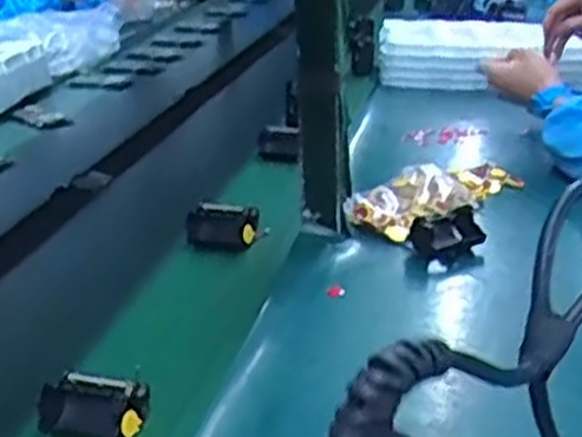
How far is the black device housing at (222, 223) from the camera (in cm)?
99.0
